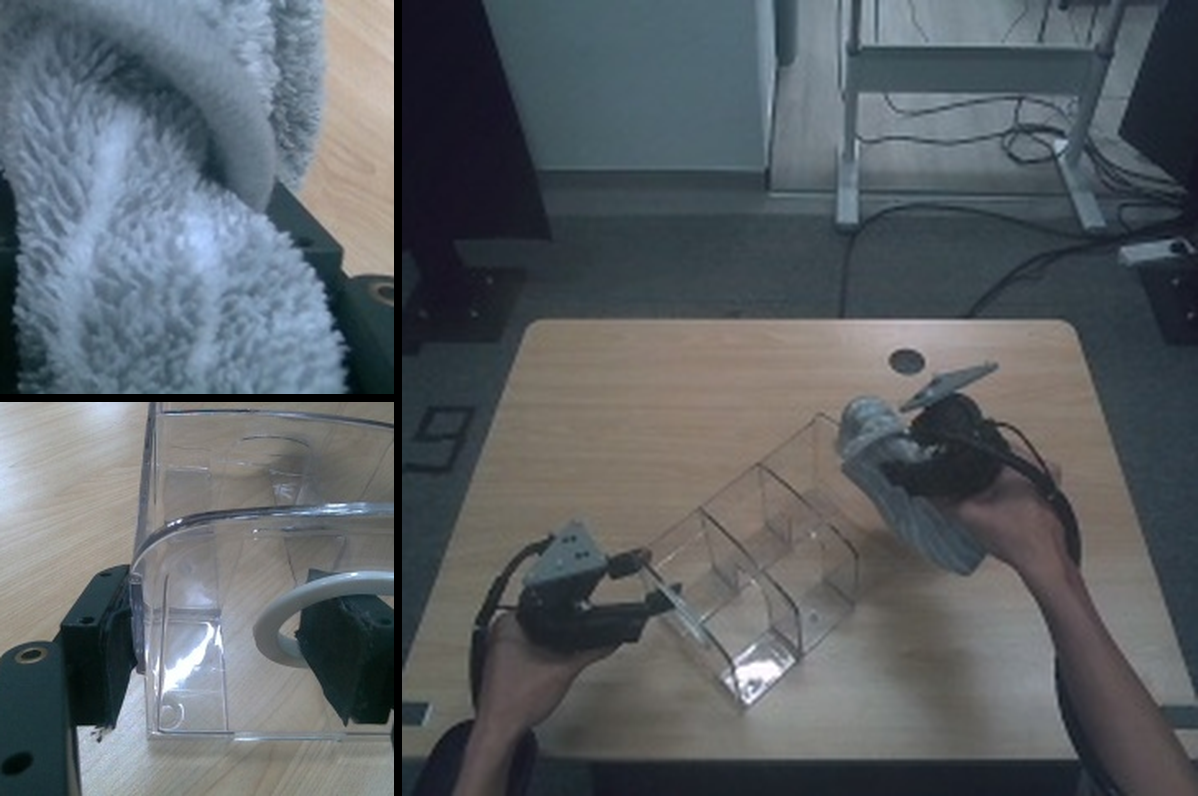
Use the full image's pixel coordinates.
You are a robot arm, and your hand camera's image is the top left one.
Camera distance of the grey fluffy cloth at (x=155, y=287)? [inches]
2.7
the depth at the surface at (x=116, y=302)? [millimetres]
69
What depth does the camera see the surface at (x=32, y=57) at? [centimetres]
7.7
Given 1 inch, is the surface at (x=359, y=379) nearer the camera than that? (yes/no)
no
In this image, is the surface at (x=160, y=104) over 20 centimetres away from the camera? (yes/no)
no
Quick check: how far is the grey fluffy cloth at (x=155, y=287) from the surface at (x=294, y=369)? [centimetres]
1.8
